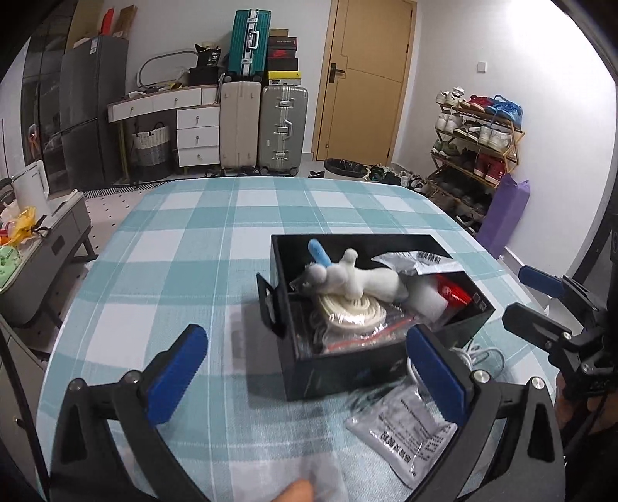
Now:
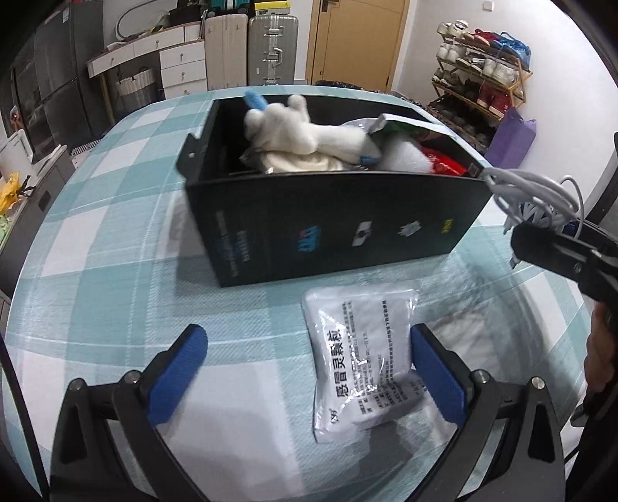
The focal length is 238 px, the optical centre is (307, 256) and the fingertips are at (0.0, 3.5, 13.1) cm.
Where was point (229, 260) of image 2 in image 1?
[305, 390]
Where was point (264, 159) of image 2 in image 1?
[322, 300]
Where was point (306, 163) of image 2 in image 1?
[354, 307]
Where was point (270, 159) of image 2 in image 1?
[327, 302]
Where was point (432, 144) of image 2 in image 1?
[446, 275]
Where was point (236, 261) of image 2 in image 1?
[308, 389]
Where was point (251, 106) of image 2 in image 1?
[316, 259]
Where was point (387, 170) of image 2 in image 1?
[415, 312]
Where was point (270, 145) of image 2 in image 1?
[328, 291]
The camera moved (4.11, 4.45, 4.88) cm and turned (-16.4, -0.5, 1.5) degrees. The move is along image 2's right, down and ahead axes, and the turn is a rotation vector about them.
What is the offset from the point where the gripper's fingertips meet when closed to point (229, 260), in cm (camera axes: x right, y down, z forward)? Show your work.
In image 1: (305, 390)
Lens distortion: significant, but it mostly cancels in the depth
Without the rotation = (305, 390) rotated by (16.4, 0.5, -1.5) degrees = (309, 311)
Disparity in x = 309 - 229 = 80 px
Pixels from centre = 309 - 307 = 2 px
Depth = (focal length * move right - pixels from centre * move ahead) / disparity = (238 * 4.11 - 2 * 4.88) / 80 = (978.18 - 9.76) / 80 = 968.42 / 80 = 12.1 cm
Right of the camera = (x - centre x) * depth / focal length = (229 - 307) * 12.1 / 238 = -4.0 cm
Down from the camera = (y - centre y) * depth / focal length = (260 - 256) * 12.1 / 238 = 0.2 cm
Offset = (right, down, depth) - fingertips = (-4.0, 0.2, 12.1) - (0.0, 3.5, 13.1) = (-4.0, -3.3, -1.0) cm
Would closing now pinch that exact spot? no
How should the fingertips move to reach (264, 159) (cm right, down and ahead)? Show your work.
In image 1: (322, 300)
Lens distortion: too large to triangulate
Depth: about 13.9 cm
Right of the camera: about -2.7 cm
Down from the camera: about -6.1 cm
Offset = (right, down, depth) - fingertips = (-2.7, -6.1, 13.9) - (0.0, 3.5, 13.1) = (-2.7, -9.6, 0.8) cm
Would closing now pinch that exact spot? no
